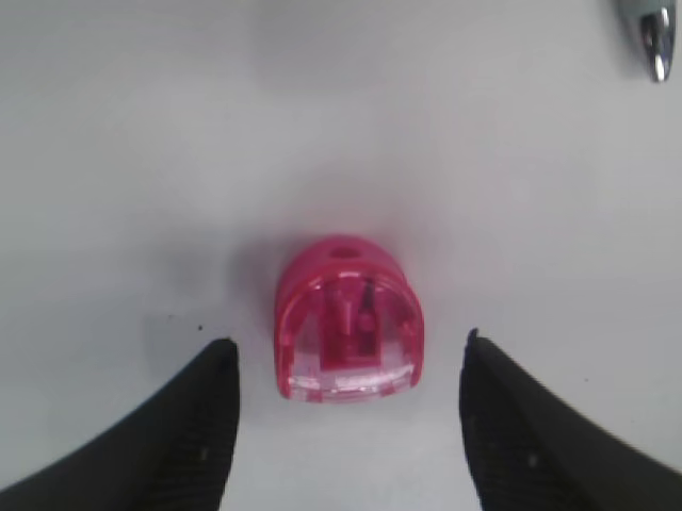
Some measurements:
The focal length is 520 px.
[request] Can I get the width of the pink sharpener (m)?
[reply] 0.035
